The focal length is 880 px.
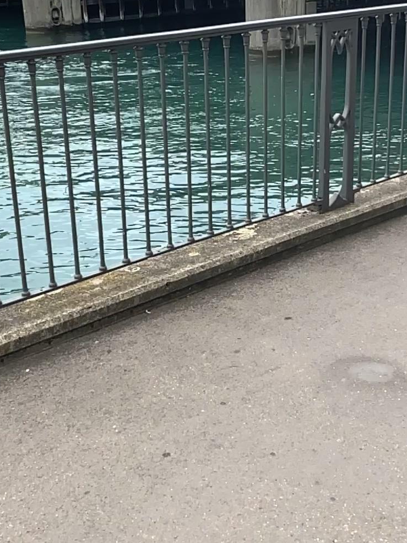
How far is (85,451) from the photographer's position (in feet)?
9.13

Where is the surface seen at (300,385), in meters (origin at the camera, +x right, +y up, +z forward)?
(0.35, -0.41, 3.14)

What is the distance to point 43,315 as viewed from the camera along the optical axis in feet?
11.8

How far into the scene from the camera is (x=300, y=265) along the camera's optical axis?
4259 mm

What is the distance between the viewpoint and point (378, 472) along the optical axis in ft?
8.62

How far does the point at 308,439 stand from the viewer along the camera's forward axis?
111 inches

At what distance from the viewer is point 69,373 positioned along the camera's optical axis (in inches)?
130

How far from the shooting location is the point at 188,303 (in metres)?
3.87

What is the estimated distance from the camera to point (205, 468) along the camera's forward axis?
2674 mm

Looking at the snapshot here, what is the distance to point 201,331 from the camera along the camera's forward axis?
3.58 m
